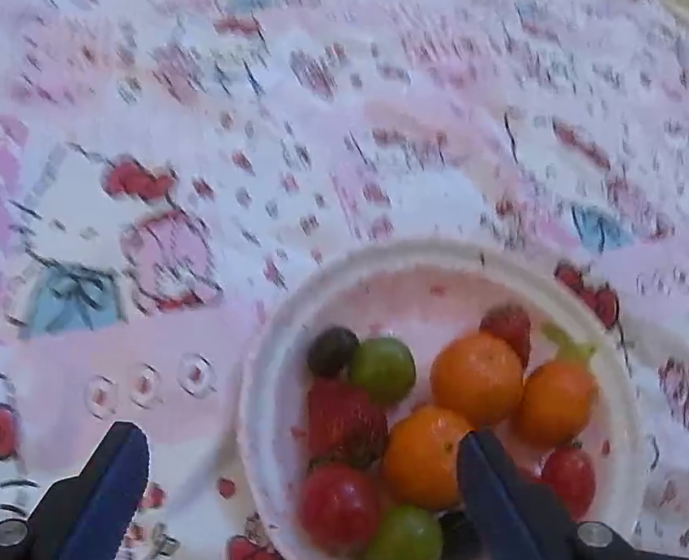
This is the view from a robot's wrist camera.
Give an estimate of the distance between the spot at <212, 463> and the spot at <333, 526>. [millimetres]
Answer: 56 mm
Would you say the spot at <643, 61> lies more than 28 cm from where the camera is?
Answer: Yes
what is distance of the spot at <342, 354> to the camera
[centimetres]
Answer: 21.8 cm
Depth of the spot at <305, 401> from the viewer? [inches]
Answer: 8.4 in
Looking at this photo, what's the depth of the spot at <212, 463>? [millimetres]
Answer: 188 mm
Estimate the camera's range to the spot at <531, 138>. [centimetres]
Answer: 35.4 cm
